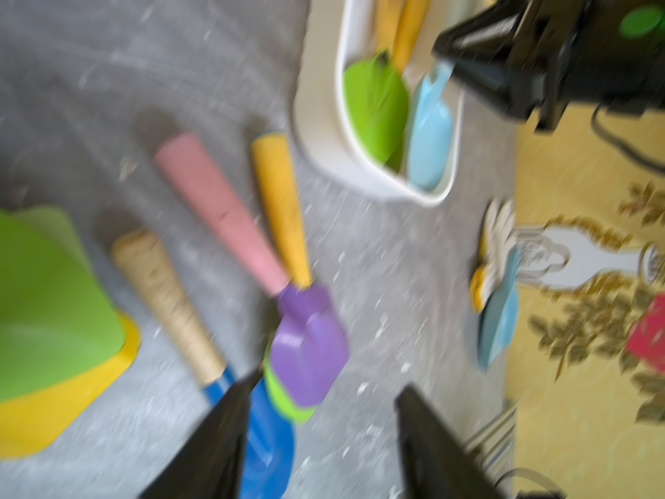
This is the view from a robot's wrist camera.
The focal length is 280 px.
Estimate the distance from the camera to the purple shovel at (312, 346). Its depth is about 197 mm.
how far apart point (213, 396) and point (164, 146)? It comes to 134 mm.
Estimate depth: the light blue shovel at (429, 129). Close to 257 mm.
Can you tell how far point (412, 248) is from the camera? The camera is 346 mm from point (412, 248).
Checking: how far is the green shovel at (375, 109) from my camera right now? Roughly 244 mm from the viewpoint.
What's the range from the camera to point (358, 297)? Somewhere near 278 mm.
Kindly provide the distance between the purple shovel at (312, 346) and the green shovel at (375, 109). About 192 mm apart.
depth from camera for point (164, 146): The camera is 136 mm from point (164, 146).
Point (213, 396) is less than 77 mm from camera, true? nope
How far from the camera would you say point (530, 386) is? It's roughly 640 mm from the lens.
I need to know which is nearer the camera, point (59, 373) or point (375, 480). Point (59, 373) is nearer.
